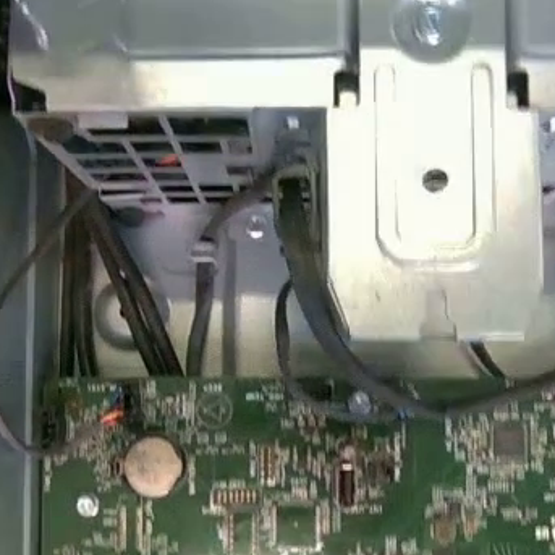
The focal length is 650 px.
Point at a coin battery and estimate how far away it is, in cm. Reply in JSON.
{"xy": [152, 466], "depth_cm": 21.7}
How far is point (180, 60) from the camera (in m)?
0.147
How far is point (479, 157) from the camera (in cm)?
14.3
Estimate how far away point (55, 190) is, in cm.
22.5
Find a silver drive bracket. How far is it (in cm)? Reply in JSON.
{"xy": [431, 157], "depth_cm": 14.4}
